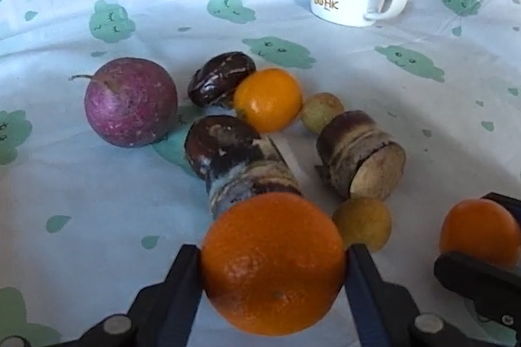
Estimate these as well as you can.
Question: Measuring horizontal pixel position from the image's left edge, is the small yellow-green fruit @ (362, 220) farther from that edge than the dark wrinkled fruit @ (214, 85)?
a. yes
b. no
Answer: a

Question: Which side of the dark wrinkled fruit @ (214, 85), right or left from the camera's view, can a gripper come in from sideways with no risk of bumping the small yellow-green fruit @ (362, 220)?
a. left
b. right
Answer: a

